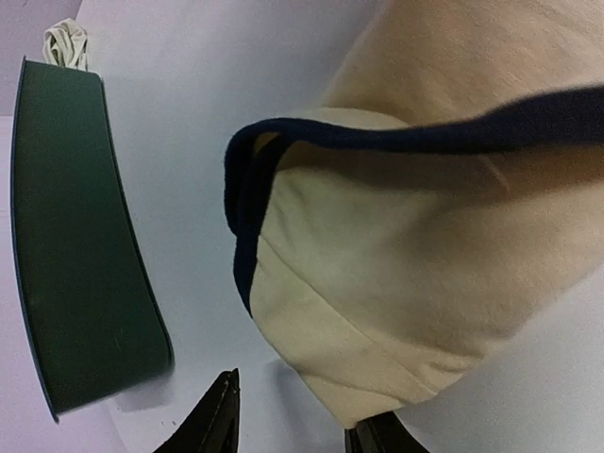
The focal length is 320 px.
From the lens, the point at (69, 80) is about 21.9 centimeters away.
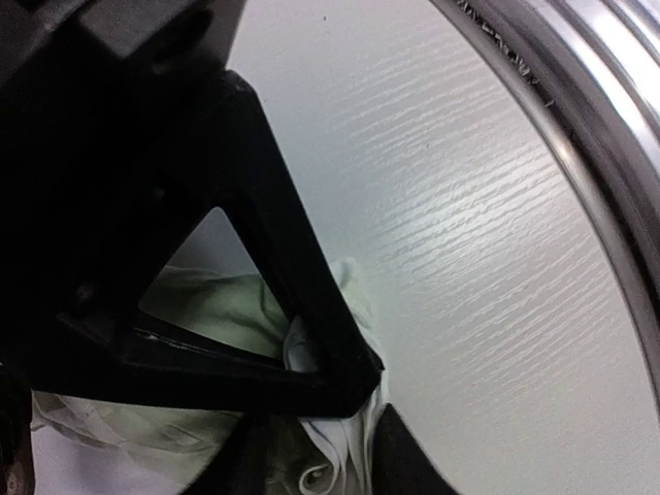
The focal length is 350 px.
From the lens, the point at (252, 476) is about 7.0 centimeters away.
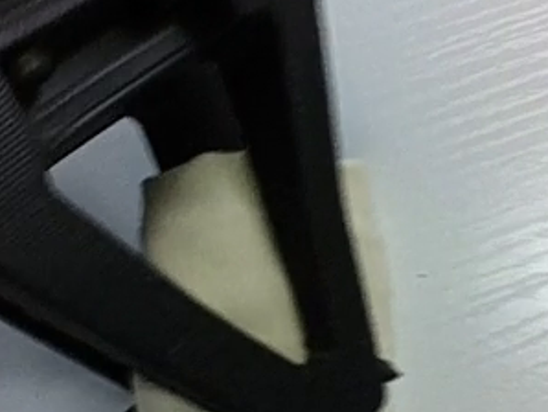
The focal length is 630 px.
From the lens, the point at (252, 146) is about 8.7 centimeters away.
